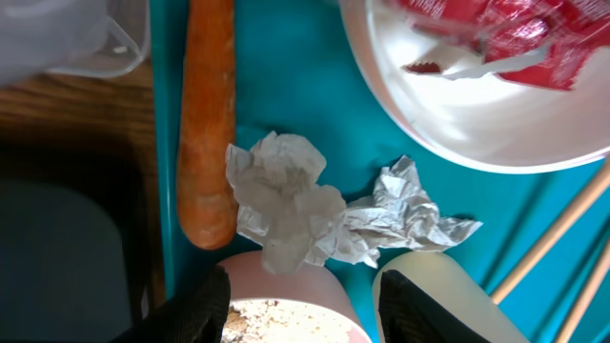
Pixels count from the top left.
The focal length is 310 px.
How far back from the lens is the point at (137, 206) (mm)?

154mm.

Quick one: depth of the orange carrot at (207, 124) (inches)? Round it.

5in.

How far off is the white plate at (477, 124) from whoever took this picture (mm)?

140mm.

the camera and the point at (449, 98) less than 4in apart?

No.

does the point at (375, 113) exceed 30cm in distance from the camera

No.

